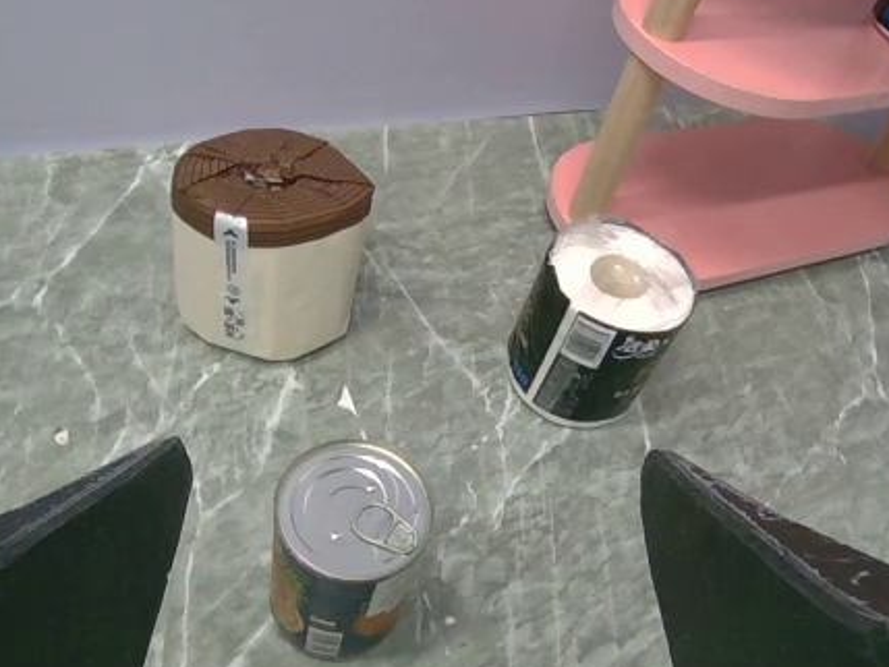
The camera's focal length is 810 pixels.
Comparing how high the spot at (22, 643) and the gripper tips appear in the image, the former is lower.
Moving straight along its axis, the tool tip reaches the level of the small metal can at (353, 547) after 8.9 centimetres.
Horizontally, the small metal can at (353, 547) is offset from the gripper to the left.
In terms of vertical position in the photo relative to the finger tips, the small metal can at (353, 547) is further down.
